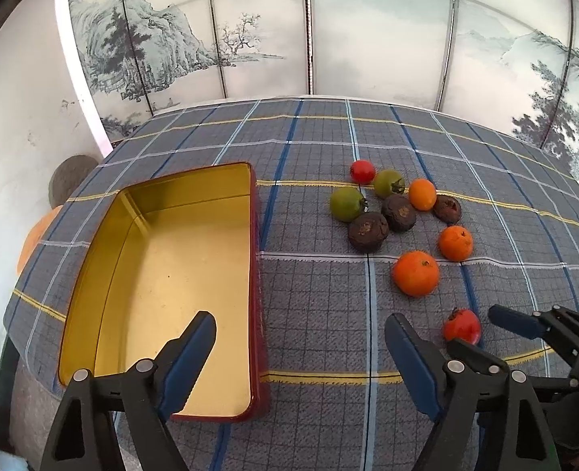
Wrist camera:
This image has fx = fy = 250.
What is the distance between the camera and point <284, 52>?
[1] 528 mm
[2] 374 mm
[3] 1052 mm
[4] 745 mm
4

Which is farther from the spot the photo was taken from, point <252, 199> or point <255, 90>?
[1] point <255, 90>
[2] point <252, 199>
1

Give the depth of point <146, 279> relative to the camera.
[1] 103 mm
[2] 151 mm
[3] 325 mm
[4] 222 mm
4

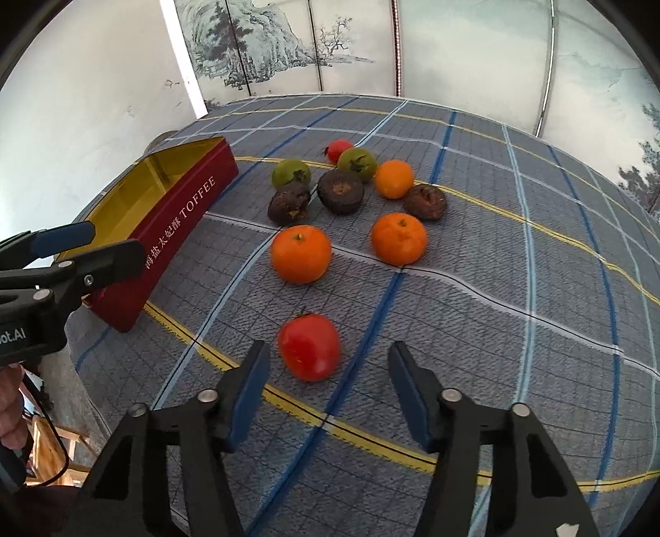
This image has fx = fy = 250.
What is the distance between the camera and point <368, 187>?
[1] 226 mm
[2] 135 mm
1

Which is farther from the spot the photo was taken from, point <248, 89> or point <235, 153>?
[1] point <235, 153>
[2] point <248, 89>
2

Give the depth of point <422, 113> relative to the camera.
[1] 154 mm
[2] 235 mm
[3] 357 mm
3

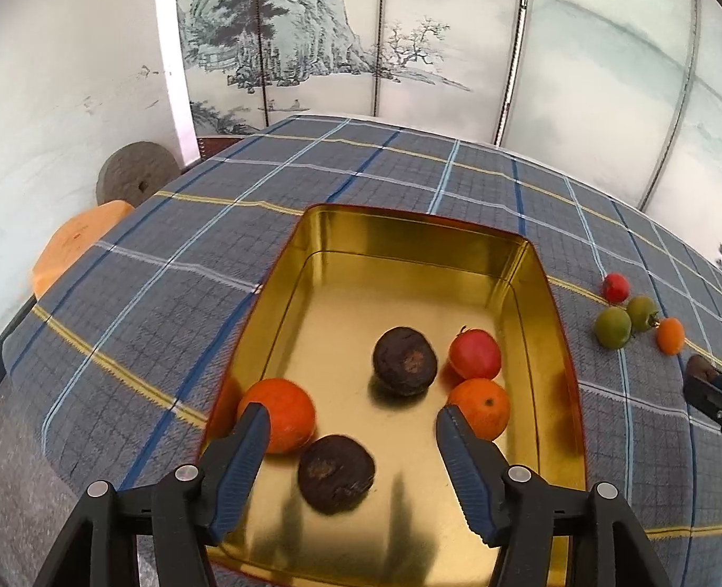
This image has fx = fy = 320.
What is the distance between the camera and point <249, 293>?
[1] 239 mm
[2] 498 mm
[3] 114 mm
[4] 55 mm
1

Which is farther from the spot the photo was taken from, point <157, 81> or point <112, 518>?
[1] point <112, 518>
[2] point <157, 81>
2

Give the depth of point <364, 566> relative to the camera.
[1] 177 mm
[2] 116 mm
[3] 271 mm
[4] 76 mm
2

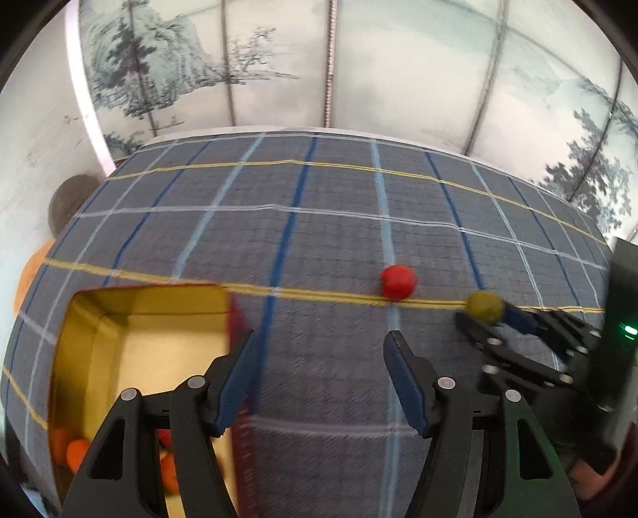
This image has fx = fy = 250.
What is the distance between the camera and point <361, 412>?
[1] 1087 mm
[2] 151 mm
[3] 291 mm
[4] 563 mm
2

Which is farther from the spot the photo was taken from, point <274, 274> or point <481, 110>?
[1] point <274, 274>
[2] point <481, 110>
2

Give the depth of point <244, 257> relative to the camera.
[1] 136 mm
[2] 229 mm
2

